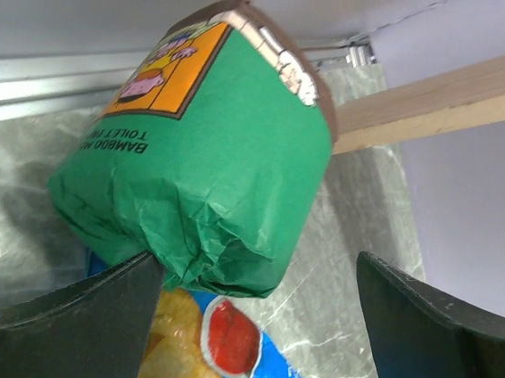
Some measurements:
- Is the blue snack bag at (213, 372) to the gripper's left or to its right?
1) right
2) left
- 2
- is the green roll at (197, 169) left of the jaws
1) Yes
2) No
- 1
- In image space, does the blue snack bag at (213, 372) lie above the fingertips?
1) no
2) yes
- 1
